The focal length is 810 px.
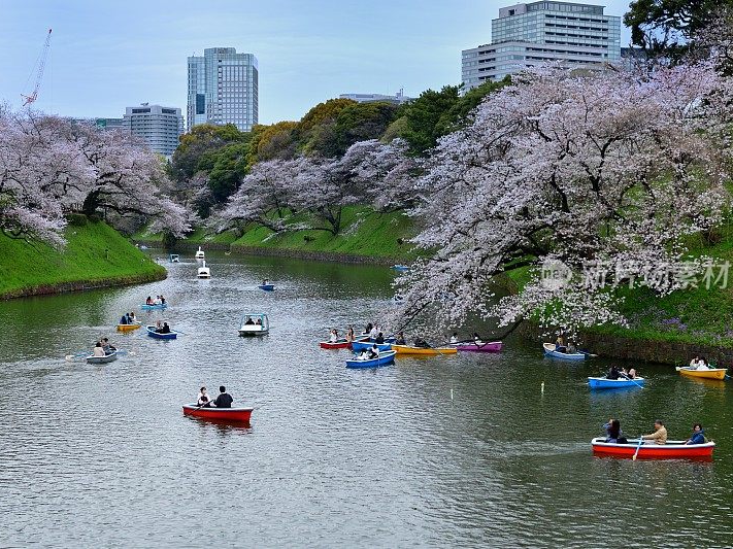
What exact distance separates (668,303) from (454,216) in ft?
39.6

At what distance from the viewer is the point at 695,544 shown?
65.9 ft

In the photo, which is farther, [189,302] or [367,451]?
[189,302]

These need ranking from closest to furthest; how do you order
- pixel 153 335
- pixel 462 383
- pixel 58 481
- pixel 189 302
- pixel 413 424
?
pixel 58 481
pixel 413 424
pixel 462 383
pixel 153 335
pixel 189 302

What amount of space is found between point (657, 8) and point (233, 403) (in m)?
54.2

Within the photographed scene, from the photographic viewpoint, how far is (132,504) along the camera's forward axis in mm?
22400

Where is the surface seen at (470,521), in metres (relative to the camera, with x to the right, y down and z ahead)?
(2.75, 6.54, 21.45)

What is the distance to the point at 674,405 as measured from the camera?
1303 inches

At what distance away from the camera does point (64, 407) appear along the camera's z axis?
106 feet

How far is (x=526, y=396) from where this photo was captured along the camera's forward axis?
114 ft

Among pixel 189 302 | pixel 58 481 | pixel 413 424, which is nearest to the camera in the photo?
pixel 58 481

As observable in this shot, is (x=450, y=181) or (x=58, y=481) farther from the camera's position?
(x=450, y=181)

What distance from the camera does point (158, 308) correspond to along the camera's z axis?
61675mm

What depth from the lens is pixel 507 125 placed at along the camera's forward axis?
4794 centimetres

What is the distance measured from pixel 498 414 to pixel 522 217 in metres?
13.6

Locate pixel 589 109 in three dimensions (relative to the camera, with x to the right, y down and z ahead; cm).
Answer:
(1113, -824, 4062)

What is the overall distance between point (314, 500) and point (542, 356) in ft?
77.0

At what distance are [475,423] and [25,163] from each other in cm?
5623

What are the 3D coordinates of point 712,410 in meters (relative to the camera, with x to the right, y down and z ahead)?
(13.67, 5.37, 32.15)

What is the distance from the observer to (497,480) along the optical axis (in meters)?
24.5

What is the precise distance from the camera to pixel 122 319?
52799 millimetres

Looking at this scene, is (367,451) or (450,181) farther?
(450,181)

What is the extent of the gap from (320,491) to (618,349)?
24475 mm
